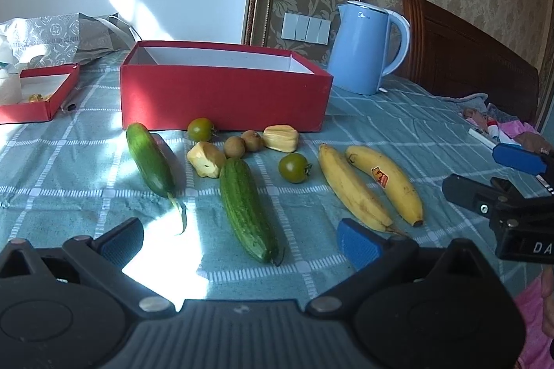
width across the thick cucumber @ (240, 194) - 0.03 m
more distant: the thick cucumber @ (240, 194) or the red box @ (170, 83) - the red box
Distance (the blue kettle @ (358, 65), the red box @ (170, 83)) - 0.51 m
